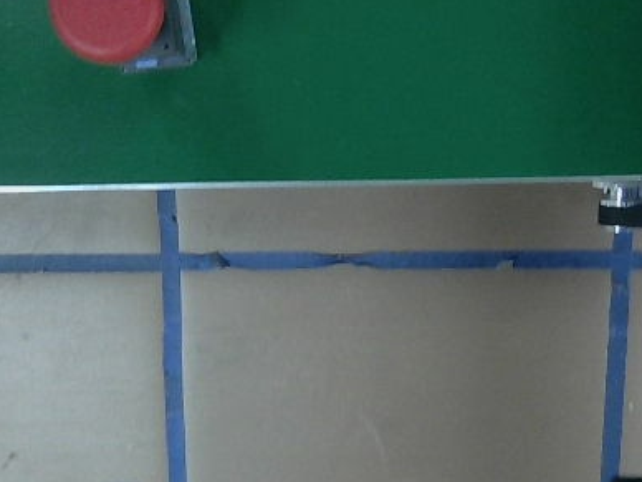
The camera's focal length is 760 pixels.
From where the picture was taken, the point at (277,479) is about 16.7 in away.
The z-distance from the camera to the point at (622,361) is 16.0 in.
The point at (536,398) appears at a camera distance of 16.2 in.
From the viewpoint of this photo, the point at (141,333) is 16.2 in away.
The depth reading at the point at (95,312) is 16.2 in.
